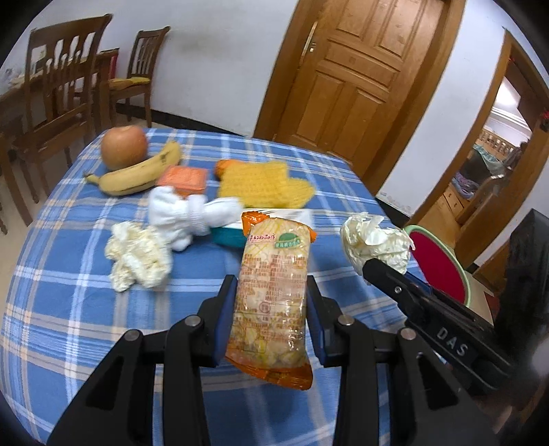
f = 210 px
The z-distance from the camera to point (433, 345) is 0.067 meters.
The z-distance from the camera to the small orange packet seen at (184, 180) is 0.193 meters.
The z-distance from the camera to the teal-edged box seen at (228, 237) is 0.187 meters.
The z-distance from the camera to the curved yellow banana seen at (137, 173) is 0.202 meters.
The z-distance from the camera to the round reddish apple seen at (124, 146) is 0.205 meters.
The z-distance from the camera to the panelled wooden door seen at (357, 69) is 1.059 meters.
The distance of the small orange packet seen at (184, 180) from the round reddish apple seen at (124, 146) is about 0.115 meters.
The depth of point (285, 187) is 0.224 meters.
